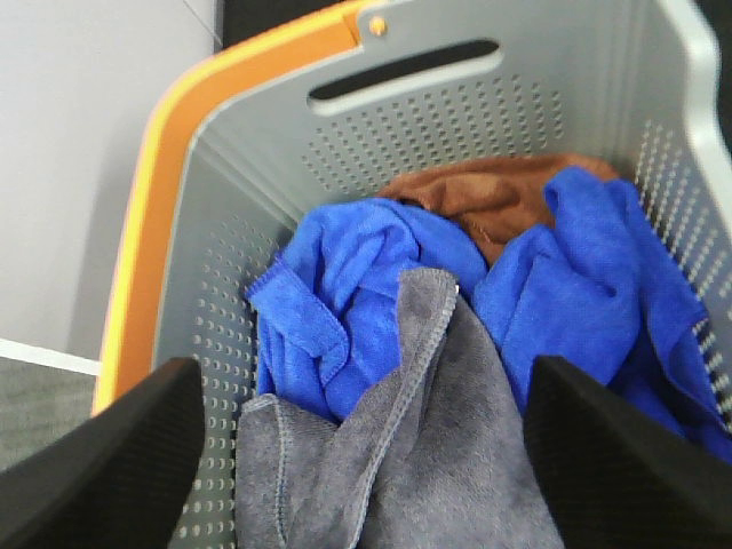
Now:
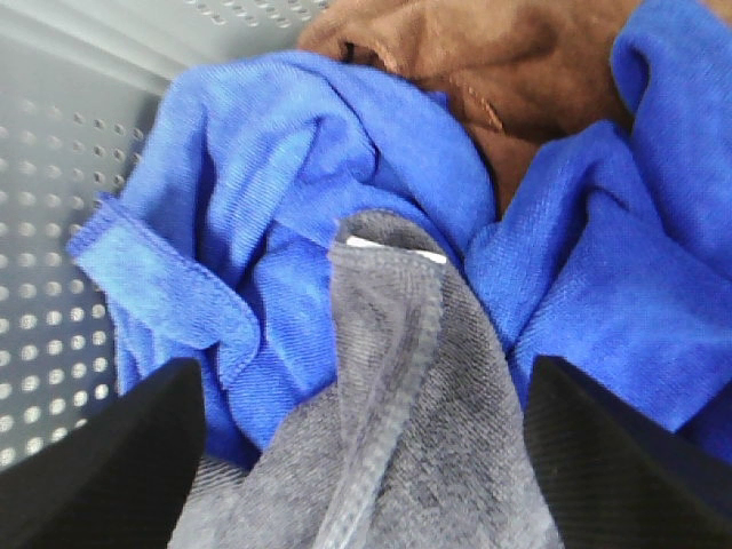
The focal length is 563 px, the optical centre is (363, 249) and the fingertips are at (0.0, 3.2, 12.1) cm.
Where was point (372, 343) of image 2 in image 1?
[419, 327]
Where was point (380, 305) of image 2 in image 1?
[423, 302]
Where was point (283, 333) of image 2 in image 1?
[362, 350]
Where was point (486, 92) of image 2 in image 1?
[482, 225]
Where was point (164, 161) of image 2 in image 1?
[300, 251]
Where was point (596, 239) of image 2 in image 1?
[536, 272]
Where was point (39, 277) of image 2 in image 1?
[227, 307]
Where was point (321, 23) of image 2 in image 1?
[388, 190]
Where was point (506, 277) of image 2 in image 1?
[493, 301]
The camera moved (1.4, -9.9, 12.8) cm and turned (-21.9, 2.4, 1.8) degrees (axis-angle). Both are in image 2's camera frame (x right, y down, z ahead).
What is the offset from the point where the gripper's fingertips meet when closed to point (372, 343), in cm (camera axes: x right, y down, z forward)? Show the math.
In image 1: (419, 327)
Lens distortion: small
With the camera's turn undone = (419, 327) rotated by (21.9, -2.4, -1.8) degrees = (395, 107)
Shift in y = 107 - 343 = -236 px
Pixels from centre = 107 - 249 = -142 px
Depth = (focal length * move down - pixels from centre * move ahead) / shift = (563 * (-9.9) - (-142) * 12.8) / (-236) = (-5573.7 - (-1817.6)) / (-236) = -3756.1 / (-236) = 15.9 cm
Right of the camera = (x - centre x) * depth / focal length = (372 - 363) * 15.9 / 563 = 0.3 cm
Down from the camera = (y - centre y) * depth / focal length = (343 - 249) * 15.9 / 563 = 2.7 cm
From the fingertips = (right, down, depth) - fingertips = (0.3, 2.7, 15.9) - (0.0, 3.2, 12.1) = (0.3, -0.5, 3.8) cm
Would closing now pinch that exact spot? no
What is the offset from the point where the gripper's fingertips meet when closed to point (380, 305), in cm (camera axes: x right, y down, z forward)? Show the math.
In image 1: (423, 302)
Lens distortion: small
With the camera's turn undone = (423, 302) rotated by (21.9, -2.4, -1.8) degrees = (399, 81)
Shift in y = 81 - 305 = -224 px
Pixels from centre = 81 - 249 = -168 px
Depth = (focal length * move down - pixels from centre * move ahead) / shift = (563 * (-9.9) - (-168) * 12.8) / (-224) = (-5573.7 - (-2150.4)) / (-224) = -3423.3 / (-224) = 15.3 cm
Right of the camera = (x - centre x) * depth / focal length = (380 - 363) * 15.3 / 563 = 0.5 cm
Down from the camera = (y - centre y) * depth / focal length = (305 - 249) * 15.3 / 563 = 1.5 cm
From the fingertips = (right, down, depth) - fingertips = (0.5, 1.5, 15.3) - (0.0, 3.2, 12.1) = (0.5, -1.7, 3.2) cm
Would closing now pinch that exact spot? no
